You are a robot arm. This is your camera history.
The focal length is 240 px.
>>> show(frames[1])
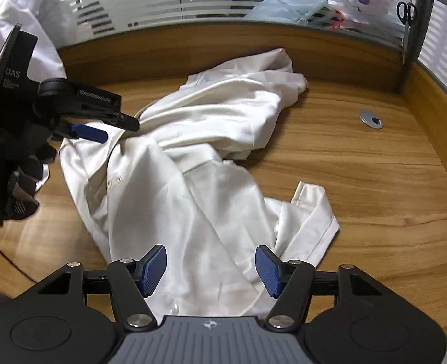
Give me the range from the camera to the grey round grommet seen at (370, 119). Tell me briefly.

Approximately 453 millimetres.

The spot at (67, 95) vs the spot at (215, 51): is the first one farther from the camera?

no

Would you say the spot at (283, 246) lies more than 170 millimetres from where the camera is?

yes

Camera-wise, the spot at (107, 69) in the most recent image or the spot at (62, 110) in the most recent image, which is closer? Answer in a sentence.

The nearer one is the spot at (62, 110) in the most recent image.

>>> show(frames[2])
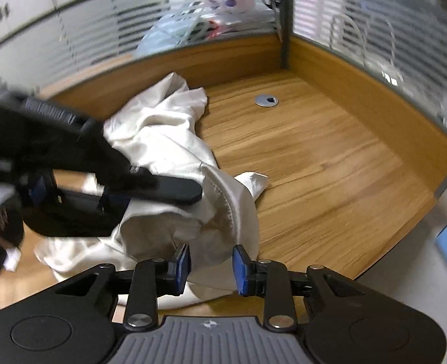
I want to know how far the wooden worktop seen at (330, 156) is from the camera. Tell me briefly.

460 millimetres from the camera.

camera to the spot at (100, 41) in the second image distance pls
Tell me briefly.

480 millimetres from the camera.

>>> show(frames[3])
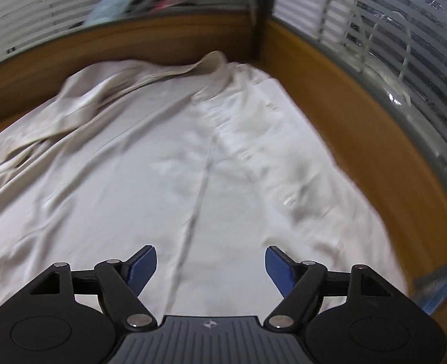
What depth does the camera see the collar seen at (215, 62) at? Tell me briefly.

About 454 millimetres from the camera.

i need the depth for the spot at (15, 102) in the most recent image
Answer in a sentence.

It's roughly 391 millimetres from the lens.

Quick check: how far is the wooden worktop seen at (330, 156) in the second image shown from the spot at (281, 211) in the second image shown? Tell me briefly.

Straight line: 175 millimetres.

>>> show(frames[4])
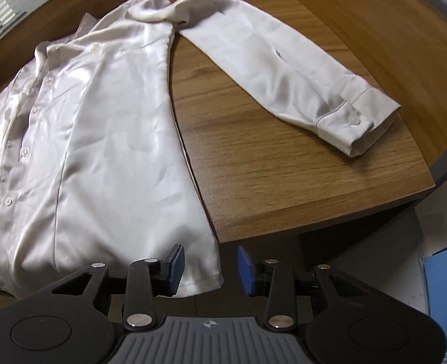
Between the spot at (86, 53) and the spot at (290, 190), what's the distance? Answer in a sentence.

The distance is about 435 millimetres.

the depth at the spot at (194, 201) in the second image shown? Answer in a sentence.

The depth is 143 millimetres.

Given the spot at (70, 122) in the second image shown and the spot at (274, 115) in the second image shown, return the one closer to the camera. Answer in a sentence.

The spot at (70, 122) in the second image shown is the nearer one.

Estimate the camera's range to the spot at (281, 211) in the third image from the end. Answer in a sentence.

It's roughly 388 millimetres from the lens.

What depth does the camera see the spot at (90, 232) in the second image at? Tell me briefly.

Estimated at 168 millimetres.

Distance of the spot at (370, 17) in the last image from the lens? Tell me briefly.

Close to 181 millimetres.

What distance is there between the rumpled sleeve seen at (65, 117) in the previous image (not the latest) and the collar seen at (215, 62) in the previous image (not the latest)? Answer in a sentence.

It comes to 311 millimetres.

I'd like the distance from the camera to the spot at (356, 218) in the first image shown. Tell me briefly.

323 millimetres or so.

